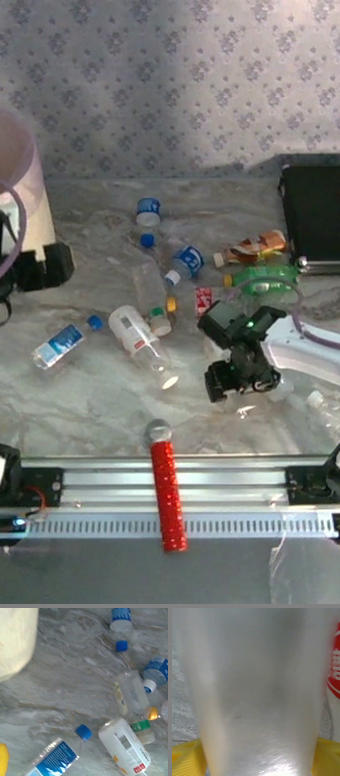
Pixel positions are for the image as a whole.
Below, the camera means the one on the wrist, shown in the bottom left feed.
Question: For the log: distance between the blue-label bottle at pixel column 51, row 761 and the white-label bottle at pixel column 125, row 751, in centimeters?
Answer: 13.7 cm

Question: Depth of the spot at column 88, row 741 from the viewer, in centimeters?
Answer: 37.1 cm

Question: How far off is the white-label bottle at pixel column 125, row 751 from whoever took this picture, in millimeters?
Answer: 316 mm

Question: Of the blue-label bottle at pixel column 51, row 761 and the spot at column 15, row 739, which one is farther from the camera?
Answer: the spot at column 15, row 739

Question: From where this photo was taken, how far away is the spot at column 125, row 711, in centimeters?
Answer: 37.0 cm

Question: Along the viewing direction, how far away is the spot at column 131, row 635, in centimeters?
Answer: 48.4 cm

